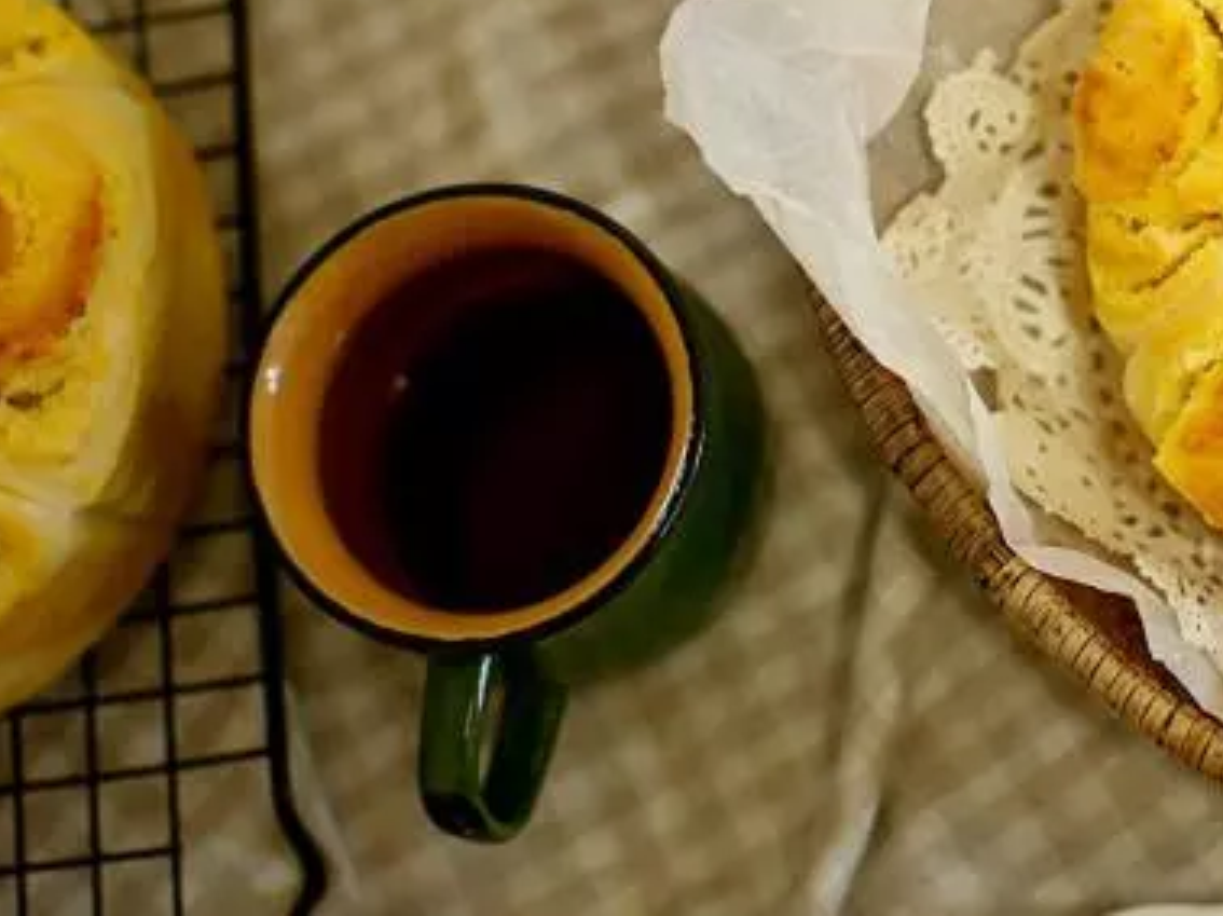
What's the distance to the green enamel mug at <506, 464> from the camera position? 71.8 centimeters
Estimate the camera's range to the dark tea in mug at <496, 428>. 72.0 centimeters
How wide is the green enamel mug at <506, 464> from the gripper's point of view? 10.1 centimeters
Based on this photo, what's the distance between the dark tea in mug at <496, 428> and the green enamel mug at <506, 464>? 0.8 centimeters
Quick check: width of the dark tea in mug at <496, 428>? 7.0 centimeters
